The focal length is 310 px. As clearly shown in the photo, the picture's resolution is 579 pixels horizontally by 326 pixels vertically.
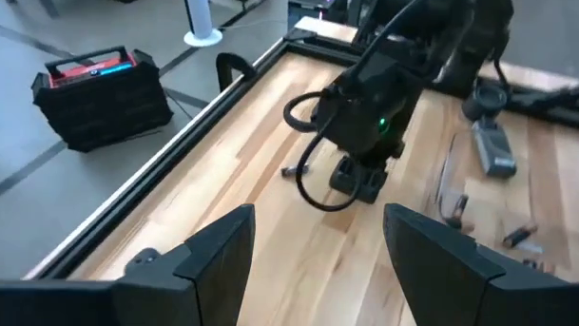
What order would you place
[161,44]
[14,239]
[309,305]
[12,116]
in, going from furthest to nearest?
1. [161,44]
2. [12,116]
3. [14,239]
4. [309,305]

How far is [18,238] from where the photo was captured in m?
1.410

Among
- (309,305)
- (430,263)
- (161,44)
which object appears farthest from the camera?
(161,44)

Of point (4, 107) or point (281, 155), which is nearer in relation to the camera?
point (281, 155)

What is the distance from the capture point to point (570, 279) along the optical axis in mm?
365

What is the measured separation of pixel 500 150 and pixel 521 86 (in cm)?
22.6

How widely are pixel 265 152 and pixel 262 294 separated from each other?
224mm

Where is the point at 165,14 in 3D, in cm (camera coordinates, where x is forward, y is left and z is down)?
(291.7, 116.5, -139.9)

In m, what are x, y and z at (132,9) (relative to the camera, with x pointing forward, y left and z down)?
(2.998, 1.519, -1.492)

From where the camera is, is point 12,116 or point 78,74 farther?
point 12,116

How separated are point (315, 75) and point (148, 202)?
0.409m

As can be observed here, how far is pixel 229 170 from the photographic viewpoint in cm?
47.9

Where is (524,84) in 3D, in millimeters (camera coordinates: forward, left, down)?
(624, -488, -164)

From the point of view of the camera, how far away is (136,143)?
70.93 inches

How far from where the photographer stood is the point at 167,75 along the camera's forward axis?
2.256m

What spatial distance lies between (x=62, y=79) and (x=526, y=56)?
303.2 cm

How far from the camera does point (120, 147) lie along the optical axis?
1775 mm

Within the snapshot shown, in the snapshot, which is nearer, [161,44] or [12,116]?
[12,116]

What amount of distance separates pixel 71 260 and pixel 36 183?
162.7 cm

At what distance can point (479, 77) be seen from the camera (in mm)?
593

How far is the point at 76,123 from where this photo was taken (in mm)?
1604

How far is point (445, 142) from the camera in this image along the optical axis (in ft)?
1.714

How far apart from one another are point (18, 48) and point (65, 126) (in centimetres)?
159.8
